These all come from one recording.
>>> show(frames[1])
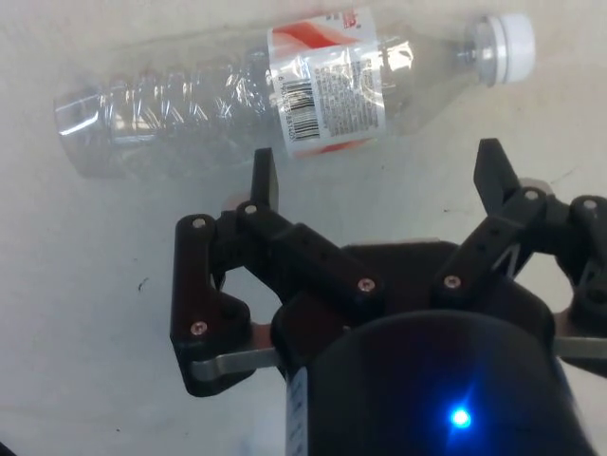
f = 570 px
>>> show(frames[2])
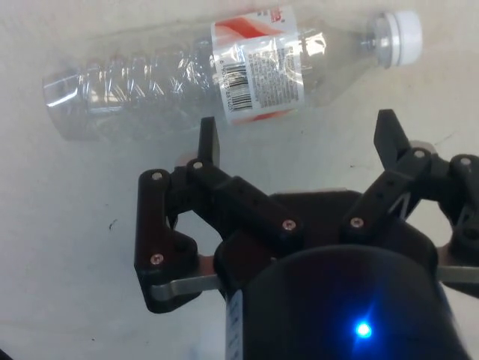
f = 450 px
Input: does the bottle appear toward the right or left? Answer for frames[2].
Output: left
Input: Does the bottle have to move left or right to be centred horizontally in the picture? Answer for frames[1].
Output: right
